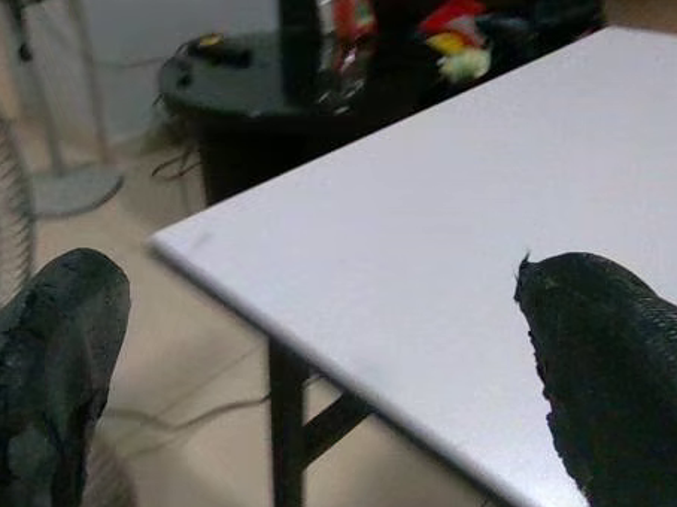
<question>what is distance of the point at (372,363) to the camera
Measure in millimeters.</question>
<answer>About 302 millimeters.</answer>
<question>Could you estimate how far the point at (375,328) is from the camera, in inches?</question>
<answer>About 13 inches.</answer>
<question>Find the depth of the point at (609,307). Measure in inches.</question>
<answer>About 3 inches.</answer>
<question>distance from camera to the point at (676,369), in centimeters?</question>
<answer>About 7 centimeters.</answer>
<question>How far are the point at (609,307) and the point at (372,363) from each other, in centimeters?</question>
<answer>About 23 centimeters.</answer>
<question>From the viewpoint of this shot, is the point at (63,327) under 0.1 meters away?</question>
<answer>Yes.</answer>
